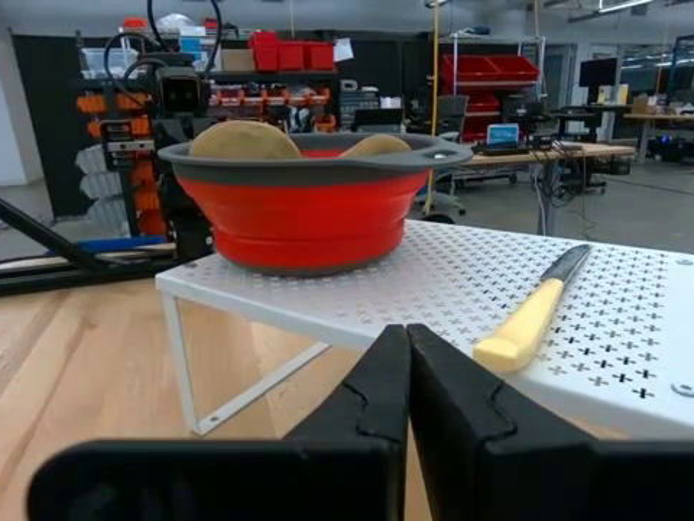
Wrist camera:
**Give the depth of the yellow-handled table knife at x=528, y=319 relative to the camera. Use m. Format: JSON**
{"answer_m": 0.22}

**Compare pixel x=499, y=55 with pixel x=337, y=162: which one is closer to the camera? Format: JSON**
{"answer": "pixel x=337, y=162"}

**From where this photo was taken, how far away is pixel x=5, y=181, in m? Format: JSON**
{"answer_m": 4.81}

